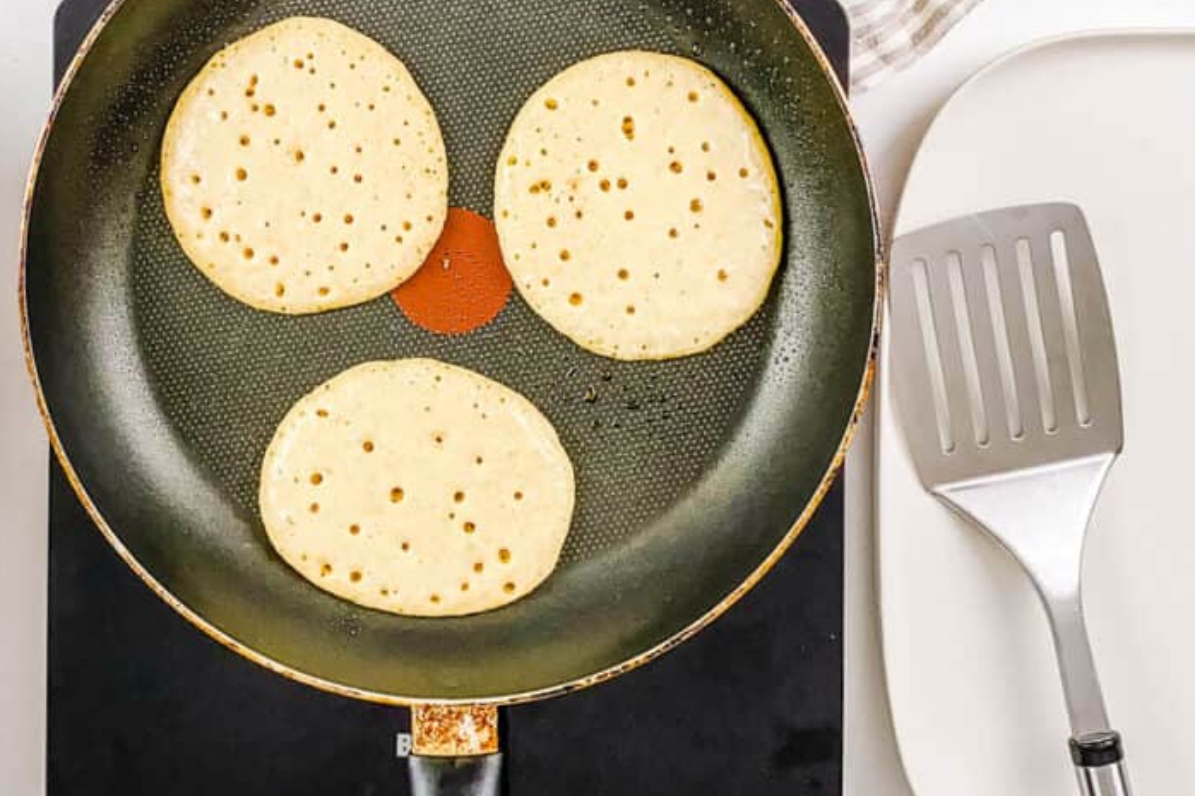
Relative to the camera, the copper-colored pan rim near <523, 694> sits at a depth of 71 cm.
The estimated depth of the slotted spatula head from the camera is 74 cm.
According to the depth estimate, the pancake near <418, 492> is 75 cm from the camera.
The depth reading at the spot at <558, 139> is 75 cm.
